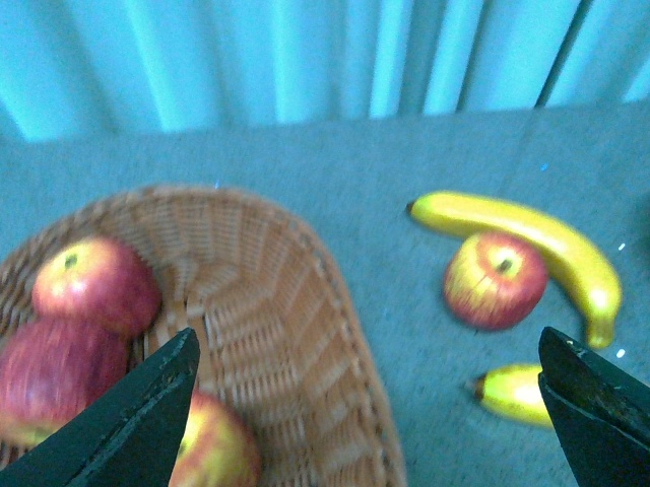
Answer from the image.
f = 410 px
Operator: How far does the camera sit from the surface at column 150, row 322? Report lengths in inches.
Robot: About 11.3 inches.
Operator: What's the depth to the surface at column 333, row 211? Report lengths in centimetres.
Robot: About 39.9 centimetres.
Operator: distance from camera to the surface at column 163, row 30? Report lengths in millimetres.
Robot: About 411 millimetres.
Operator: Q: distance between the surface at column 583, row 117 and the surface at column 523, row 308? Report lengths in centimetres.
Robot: About 39.5 centimetres.
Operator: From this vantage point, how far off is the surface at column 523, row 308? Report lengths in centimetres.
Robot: About 27.5 centimetres.
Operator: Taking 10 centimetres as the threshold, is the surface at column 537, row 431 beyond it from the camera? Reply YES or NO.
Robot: YES.
